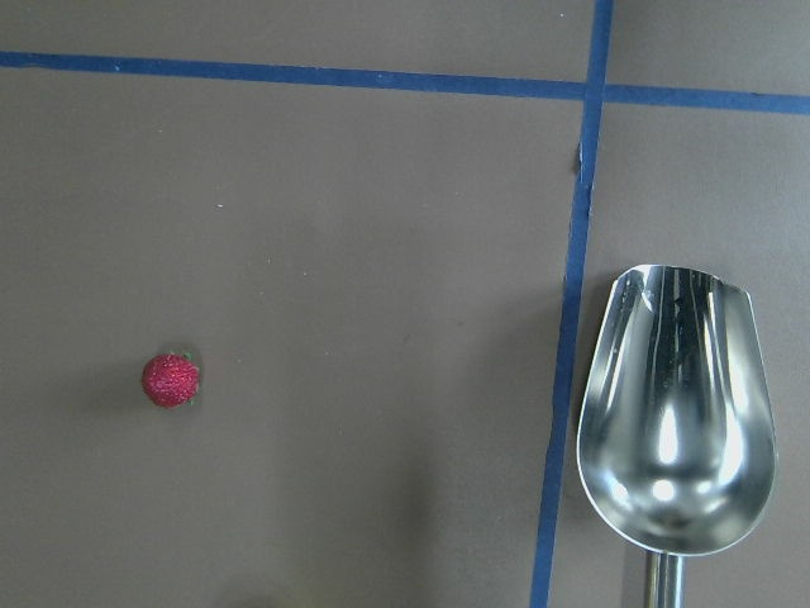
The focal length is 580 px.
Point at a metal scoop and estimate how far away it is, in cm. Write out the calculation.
Pixel: (676, 442)
Edges: (577, 436), (773, 436)
Apparent span = 773 - 577 = 196 px
Physical span: about 9.6 cm
Depth = focal length * physical span / apparent span = 580 * 9.6 / 196 = 28.4 cm
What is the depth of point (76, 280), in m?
0.37
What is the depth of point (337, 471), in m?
0.35
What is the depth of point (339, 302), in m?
0.35
